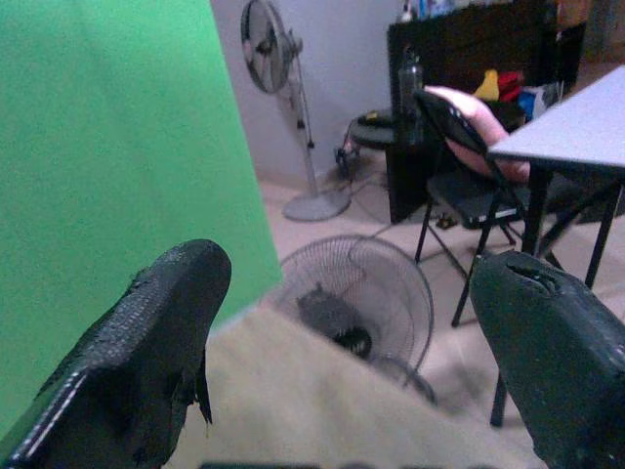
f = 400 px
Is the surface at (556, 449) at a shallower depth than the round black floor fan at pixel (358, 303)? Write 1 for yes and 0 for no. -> 1
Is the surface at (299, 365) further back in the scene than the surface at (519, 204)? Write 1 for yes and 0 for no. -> 0
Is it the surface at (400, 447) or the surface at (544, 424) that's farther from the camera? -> the surface at (400, 447)
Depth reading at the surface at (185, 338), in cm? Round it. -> 7 cm
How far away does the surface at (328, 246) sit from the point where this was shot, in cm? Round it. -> 86 cm
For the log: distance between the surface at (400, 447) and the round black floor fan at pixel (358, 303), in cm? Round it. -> 66 cm
